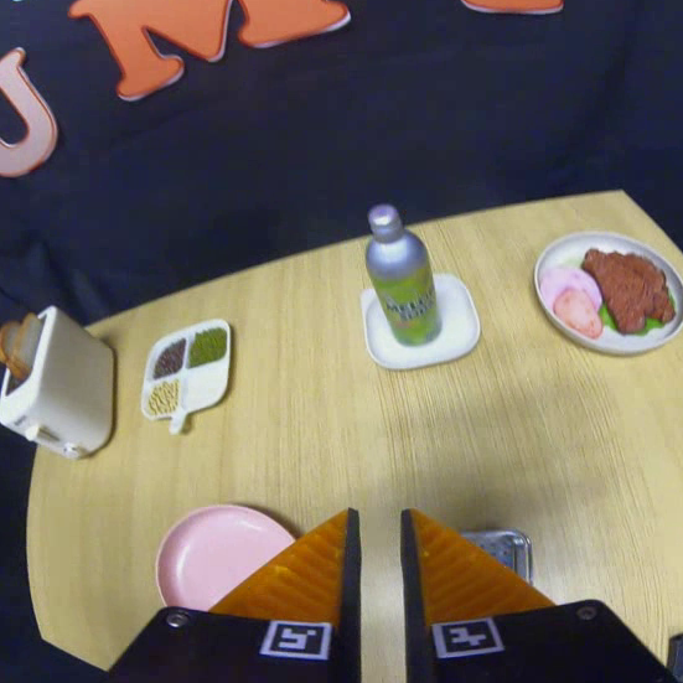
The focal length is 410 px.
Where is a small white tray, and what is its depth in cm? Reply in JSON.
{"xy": [203, 379], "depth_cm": 52.6}
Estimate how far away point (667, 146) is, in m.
0.498
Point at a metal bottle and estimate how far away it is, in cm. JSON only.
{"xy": [397, 253], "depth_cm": 35.7}
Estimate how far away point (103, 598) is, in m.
0.364
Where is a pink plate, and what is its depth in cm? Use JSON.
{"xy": [226, 538], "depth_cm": 38.7}
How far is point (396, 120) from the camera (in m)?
0.502
